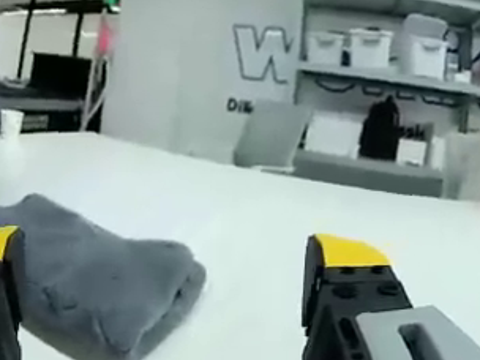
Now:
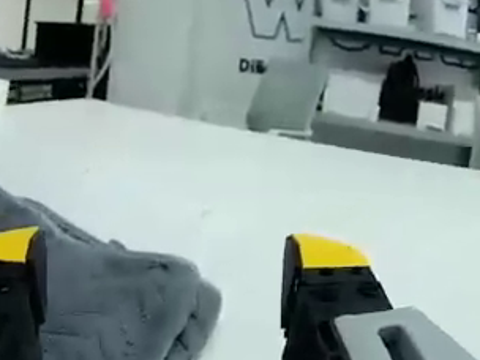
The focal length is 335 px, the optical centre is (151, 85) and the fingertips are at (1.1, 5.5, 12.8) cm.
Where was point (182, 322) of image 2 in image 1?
[180, 281]
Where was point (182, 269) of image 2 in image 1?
[180, 247]
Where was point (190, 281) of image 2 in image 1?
[186, 256]
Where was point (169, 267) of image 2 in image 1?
[171, 247]
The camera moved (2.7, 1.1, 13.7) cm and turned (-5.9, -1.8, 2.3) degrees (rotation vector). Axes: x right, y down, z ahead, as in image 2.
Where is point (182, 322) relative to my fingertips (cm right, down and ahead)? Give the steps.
Same point in image 1: (180, 281)
Lens distortion: too large to triangulate
Depth by eye: about 17.8 cm
Right of the camera: about 2.0 cm
Down from the camera: about 15.6 cm
From the fingertips = (right, down, depth) - fingertips = (2.0, 15.6, 17.8) - (1.1, 5.5, 12.8) = (0.9, 10.1, 5.0) cm
If I closed now, would that point be between the fingertips? no
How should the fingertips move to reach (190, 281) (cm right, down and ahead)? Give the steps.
Same point in image 1: (186, 256)
Lens distortion: large, but it has little effect on this depth
Corrected for the turn = (186, 256) rotated by (5.9, 1.8, -2.3) degrees = (201, 213)
Parallax in y = 213 - 281 = -68 px
Pixels from centre = 213 - 85 = 128 px
Depth = (focal length * move down - pixels from centre * move ahead) / parallax = (335 * 1.1 - 128 * 13.7) / (-68) = (368.5 - 1753.6) / (-68) = -1385.1 / (-68) = 20.4 cm
Right of the camera: about 2.7 cm
Down from the camera: about 13.8 cm
From the fingertips = (right, down, depth) - fingertips = (2.7, 13.8, 20.4) - (1.1, 5.5, 12.8) = (1.6, 8.3, 7.6) cm
If I closed now, would that point be between the fingertips? no
